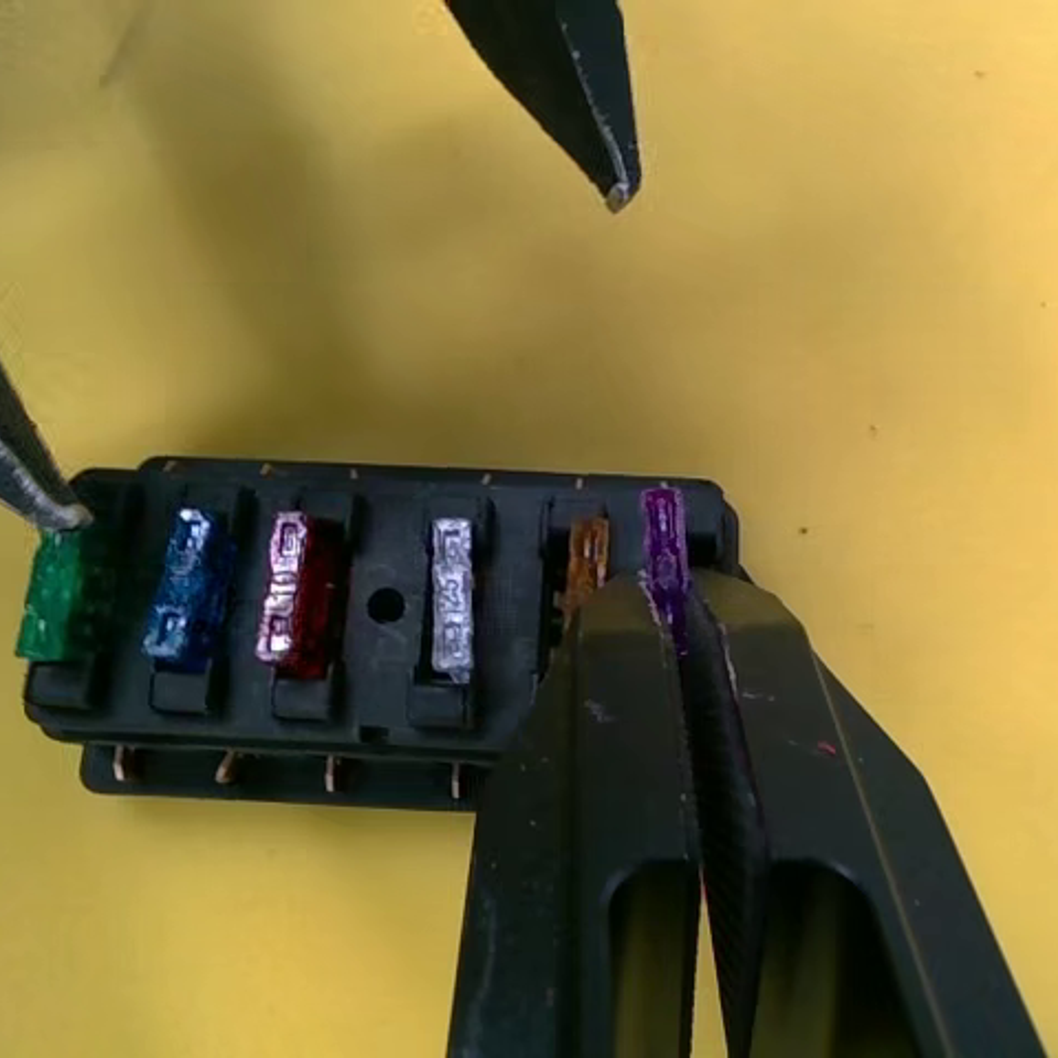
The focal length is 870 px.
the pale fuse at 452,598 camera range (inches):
4
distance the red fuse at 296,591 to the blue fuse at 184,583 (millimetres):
14
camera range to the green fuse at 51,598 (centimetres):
10
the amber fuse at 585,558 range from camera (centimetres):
11
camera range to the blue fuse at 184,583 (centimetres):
10
